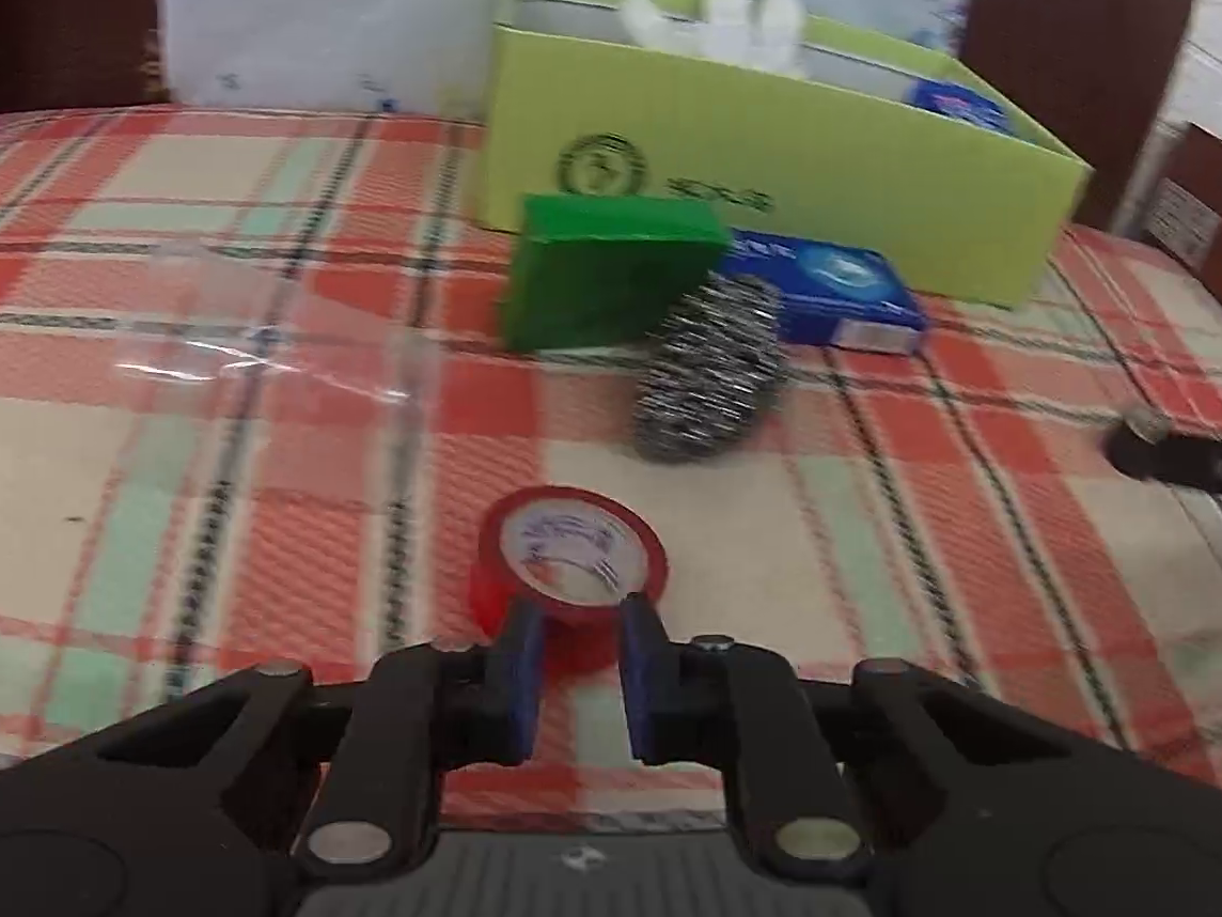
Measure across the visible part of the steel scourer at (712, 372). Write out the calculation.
True size ≈ 4.1 cm
Edges: (653, 343), (774, 404)
Apparent size = √((774 − 653)² + (404 − 343)²) = 136 px
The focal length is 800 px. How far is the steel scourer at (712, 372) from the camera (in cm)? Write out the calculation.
Distance = focal length × true size ÷ apparent size = 800 × 4.1 ÷ 136 = 24.1 cm
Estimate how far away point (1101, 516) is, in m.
0.259
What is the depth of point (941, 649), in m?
0.202
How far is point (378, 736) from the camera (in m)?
0.078
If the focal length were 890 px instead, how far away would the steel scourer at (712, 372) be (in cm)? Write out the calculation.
Distance = focal length × true size ÷ apparent size = 890 × 4.1 ÷ 136 = 26.8 cm
